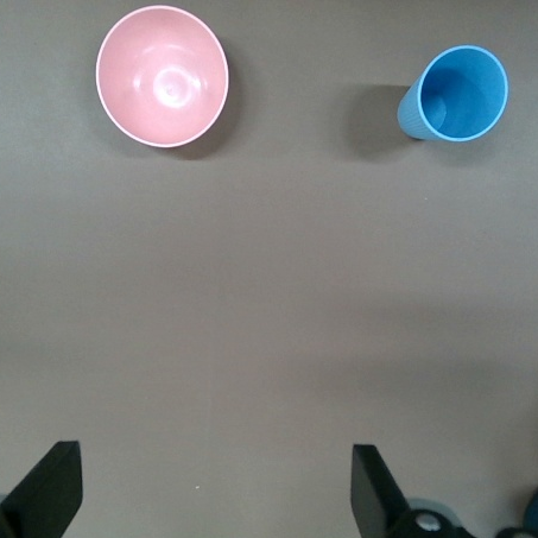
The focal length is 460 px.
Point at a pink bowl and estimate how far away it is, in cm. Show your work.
Location: (162, 74)
Edge pixels: (96, 76), (227, 76)
Apparent size = 227 - 96 = 131 px
Physical size: about 13.4 cm
Depth = focal length * physical size / apparent size = 460 * 13.4 / 131 = 47.1 cm
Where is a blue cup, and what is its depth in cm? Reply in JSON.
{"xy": [455, 101], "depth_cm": 49.3}
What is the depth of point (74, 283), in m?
0.561
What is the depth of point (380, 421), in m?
0.593
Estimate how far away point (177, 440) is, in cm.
60.2
